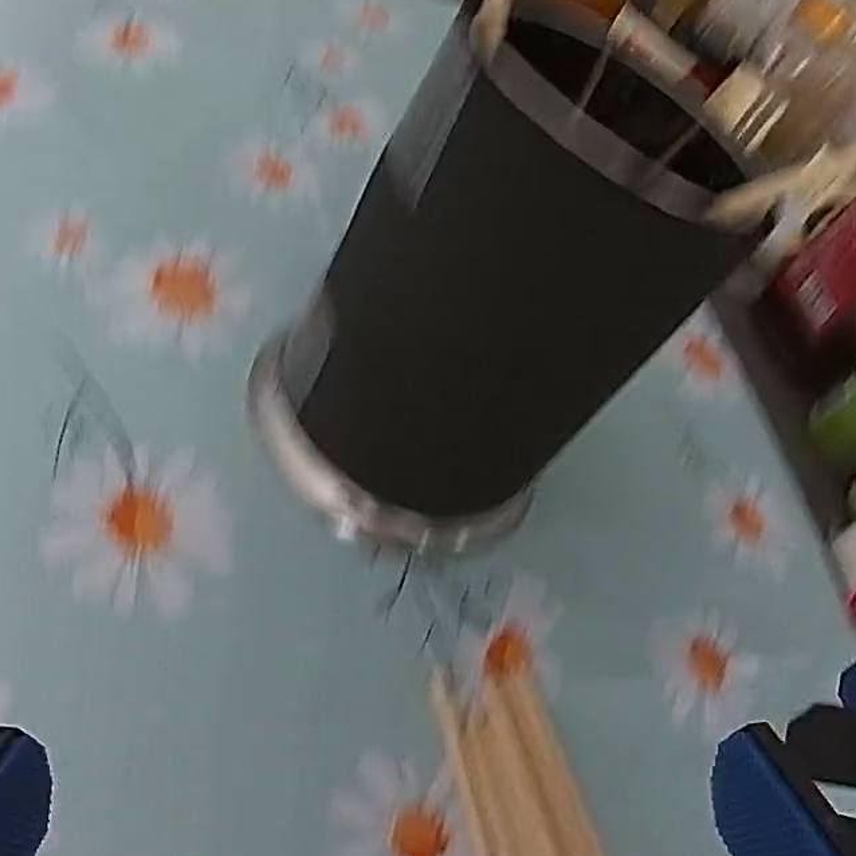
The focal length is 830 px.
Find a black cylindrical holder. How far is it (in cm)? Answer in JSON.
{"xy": [519, 251], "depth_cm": 19.8}
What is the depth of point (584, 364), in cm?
22.7
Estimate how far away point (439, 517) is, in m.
0.293
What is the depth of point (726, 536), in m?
0.377
